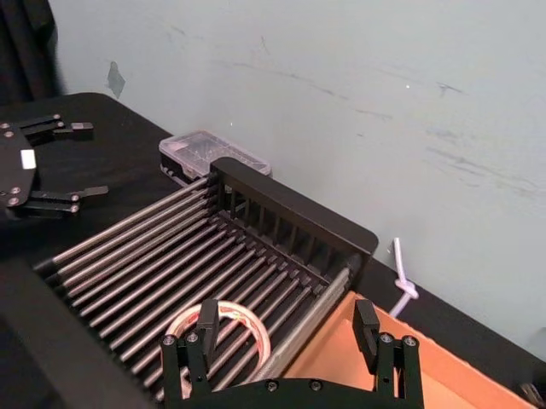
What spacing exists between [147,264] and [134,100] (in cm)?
45.2

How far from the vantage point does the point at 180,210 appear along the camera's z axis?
392 mm

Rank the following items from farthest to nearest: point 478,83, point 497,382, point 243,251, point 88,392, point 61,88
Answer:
point 61,88 > point 243,251 > point 497,382 > point 478,83 > point 88,392

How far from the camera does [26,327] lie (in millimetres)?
222

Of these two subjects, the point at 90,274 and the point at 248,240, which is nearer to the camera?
the point at 90,274

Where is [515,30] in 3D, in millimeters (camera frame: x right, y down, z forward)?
(186, -139, 257)

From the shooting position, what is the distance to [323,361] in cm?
31.4

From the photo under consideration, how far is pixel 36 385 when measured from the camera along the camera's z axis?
27.4cm

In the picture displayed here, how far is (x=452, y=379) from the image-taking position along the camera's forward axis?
300mm

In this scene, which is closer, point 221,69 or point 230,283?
point 230,283

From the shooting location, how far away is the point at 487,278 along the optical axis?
1.157 feet

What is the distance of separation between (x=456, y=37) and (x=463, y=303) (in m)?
0.281

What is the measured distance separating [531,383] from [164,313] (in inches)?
14.17

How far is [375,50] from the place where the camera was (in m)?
0.333

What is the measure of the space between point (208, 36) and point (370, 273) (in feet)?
1.306

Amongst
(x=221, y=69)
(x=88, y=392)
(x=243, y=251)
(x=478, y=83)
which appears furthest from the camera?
(x=221, y=69)

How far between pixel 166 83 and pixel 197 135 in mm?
136

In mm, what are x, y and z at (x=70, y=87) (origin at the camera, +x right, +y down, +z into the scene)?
(-539, -322, 876)

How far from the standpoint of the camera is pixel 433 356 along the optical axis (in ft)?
0.994

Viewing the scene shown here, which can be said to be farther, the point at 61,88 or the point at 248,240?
the point at 61,88

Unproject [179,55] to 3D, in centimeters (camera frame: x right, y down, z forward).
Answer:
(-15.5, -25.0, 54.1)

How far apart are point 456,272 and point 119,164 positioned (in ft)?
1.659

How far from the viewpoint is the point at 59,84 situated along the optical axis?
3.017ft
